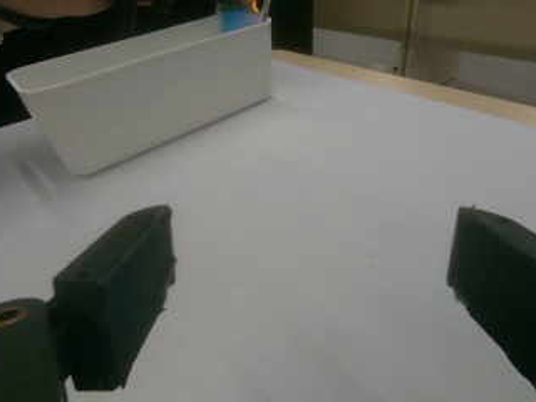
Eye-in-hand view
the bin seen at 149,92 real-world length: 0.253m
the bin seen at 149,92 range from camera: 0.360m
